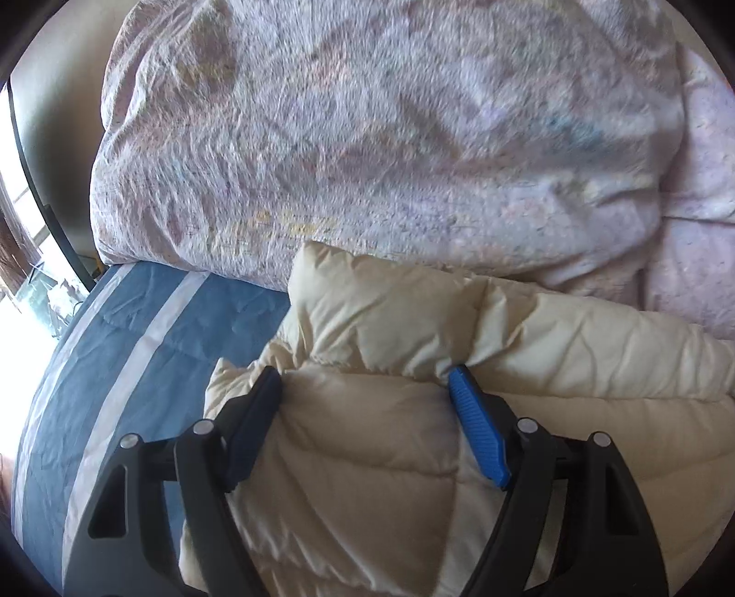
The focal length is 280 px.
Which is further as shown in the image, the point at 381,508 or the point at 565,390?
the point at 565,390

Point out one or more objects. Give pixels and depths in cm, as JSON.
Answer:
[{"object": "bulky lilac floral-print duvet", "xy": [368, 138], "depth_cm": 14.8}]

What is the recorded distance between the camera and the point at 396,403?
0.339 feet

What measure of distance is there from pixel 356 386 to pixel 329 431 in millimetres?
21

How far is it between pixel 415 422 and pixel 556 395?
0.070 m

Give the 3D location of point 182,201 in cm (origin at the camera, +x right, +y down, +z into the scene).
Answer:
(-14.8, -8.0, 18.6)

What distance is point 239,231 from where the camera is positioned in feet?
0.619

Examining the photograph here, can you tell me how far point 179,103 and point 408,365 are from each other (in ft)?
0.805

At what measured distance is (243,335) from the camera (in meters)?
0.193

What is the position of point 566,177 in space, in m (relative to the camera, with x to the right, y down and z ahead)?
(0.131, -0.080, 0.139)

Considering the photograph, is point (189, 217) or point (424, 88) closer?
point (424, 88)

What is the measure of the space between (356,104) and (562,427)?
0.196m

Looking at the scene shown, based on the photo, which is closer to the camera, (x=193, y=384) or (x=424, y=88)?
(x=424, y=88)

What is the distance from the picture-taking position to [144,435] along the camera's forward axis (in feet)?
0.448

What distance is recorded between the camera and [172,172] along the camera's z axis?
172 mm

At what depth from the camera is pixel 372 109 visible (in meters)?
0.137

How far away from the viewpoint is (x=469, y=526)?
0.233 feet

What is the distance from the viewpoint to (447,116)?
0.132 meters
